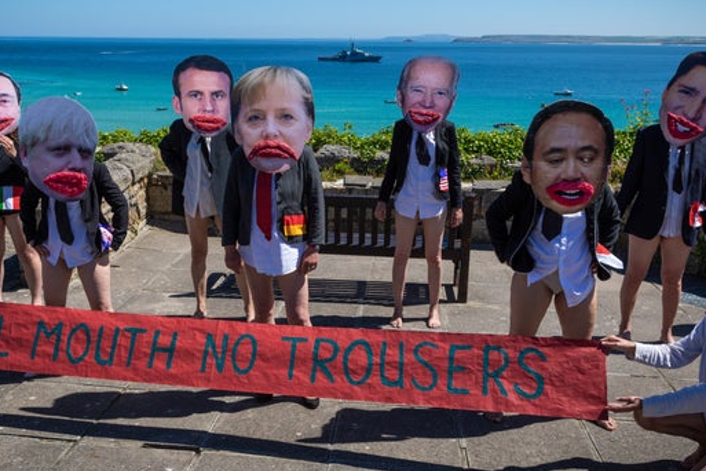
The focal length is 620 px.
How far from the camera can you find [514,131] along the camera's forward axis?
955 centimetres

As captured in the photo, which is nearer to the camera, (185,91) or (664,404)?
(664,404)

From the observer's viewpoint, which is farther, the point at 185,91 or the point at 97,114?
the point at 97,114

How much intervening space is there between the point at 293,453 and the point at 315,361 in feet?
1.73

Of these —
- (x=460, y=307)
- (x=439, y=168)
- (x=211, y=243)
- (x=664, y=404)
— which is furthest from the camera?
(x=211, y=243)

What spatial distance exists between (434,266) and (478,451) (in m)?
1.76

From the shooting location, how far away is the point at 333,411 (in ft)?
13.5

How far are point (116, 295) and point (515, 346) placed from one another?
3.90 metres

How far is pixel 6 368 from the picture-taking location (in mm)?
3879

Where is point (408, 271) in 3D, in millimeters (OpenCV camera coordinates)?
(585, 386, 6781)

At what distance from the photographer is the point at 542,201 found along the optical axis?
3.62 meters

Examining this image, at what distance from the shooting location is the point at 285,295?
4.20 meters

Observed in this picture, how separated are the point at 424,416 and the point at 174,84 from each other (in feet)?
9.97

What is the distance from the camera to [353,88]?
73565mm

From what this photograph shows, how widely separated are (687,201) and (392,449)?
2793 millimetres

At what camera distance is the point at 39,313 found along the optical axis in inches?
154

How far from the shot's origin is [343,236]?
252 inches

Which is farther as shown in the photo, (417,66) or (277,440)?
(417,66)

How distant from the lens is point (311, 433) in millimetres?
3856

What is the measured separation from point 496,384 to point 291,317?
54.7 inches

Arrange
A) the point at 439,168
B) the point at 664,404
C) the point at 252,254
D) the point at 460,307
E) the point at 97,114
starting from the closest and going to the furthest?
the point at 664,404 → the point at 252,254 → the point at 439,168 → the point at 460,307 → the point at 97,114

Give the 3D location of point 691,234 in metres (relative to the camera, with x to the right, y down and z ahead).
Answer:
(2.45, -0.01, 4.70)

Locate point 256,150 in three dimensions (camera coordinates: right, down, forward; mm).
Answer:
(-595, -523, 3800)
